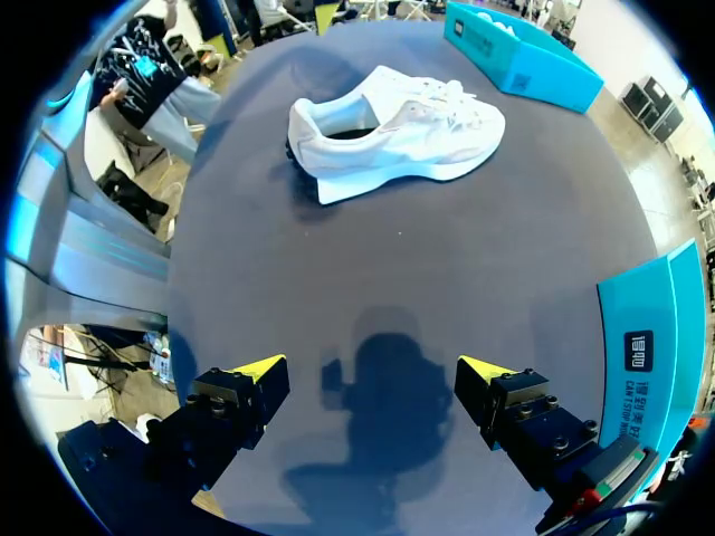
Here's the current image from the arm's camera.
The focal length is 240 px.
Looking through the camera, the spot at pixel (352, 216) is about 27.0 centimetres away.
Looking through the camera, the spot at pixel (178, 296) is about 26.3 centimetres away.
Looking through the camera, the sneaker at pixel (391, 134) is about 19.4 centimetres away.
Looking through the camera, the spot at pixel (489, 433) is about 6.4 centimetres away.
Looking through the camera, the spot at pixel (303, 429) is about 21.7 centimetres away.
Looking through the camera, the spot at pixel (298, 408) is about 22.3 centimetres away.
